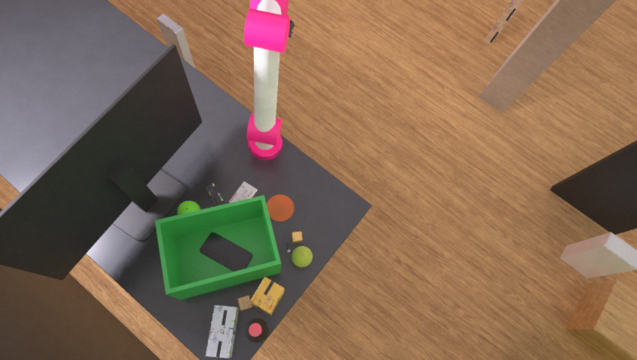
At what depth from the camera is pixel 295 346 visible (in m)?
1.960

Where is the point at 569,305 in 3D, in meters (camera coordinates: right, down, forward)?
(1.374, 0.690, 2.173)

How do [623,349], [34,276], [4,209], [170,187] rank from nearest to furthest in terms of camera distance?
[4,209], [170,187], [34,276], [623,349]

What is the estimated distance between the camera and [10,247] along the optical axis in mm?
830

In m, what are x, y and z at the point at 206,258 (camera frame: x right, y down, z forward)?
(-0.341, 0.240, 1.209)

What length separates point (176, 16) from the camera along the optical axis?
262.0 centimetres

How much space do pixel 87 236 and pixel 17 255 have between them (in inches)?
8.06

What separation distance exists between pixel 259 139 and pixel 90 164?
1.578 feet

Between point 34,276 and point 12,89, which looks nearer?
point 12,89

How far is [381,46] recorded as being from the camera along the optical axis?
8.851 ft

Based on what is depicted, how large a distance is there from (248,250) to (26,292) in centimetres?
79.3

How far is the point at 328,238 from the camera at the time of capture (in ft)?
4.177

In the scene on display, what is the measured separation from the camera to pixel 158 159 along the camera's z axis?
46.23 inches

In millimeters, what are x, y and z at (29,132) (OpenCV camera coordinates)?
(-950, -157, 1303)

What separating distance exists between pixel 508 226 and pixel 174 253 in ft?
6.258

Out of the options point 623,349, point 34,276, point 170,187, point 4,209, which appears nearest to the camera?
point 4,209

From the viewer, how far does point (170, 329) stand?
1.130 meters

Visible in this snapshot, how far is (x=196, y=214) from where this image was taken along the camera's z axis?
1087 mm

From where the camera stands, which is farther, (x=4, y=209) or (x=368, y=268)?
(x=368, y=268)

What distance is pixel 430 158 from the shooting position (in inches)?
95.32

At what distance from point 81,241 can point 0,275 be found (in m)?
0.502

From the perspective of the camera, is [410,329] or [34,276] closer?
[34,276]

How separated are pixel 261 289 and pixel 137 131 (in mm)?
522
